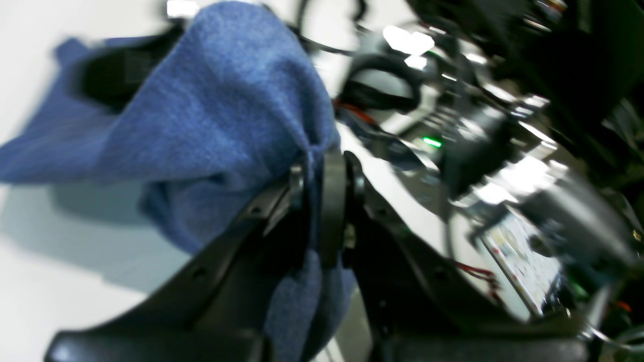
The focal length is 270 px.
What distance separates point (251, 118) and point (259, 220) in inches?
2.07

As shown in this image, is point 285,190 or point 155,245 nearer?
point 285,190

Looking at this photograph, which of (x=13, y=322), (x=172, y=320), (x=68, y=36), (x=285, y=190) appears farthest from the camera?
(x=68, y=36)

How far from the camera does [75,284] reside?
210 mm

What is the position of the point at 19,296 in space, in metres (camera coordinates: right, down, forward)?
(-0.227, 0.083, 0.195)

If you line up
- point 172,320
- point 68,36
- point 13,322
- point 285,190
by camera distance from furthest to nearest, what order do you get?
point 68,36
point 13,322
point 285,190
point 172,320

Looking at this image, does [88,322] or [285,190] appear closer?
[285,190]

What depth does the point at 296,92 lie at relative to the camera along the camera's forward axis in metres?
0.115

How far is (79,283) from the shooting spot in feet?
0.693

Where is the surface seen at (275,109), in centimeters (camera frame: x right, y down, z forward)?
(-2.1, -3.0, 11.0)

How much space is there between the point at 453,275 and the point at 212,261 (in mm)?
57

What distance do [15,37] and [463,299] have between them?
465 mm

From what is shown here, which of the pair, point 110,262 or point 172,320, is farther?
point 110,262

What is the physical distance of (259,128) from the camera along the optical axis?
0.116m

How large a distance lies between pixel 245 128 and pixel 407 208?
28.6 cm

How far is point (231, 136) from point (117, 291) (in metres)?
0.195

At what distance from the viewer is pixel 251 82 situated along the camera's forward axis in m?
0.107

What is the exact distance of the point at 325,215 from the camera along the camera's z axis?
93mm

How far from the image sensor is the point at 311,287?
103 millimetres

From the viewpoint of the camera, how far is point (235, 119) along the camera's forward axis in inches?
4.55

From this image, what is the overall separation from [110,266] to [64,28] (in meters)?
0.293

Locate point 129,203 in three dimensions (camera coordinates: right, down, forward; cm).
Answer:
(-18.2, 1.8, 25.0)

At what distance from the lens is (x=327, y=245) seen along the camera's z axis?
96 mm
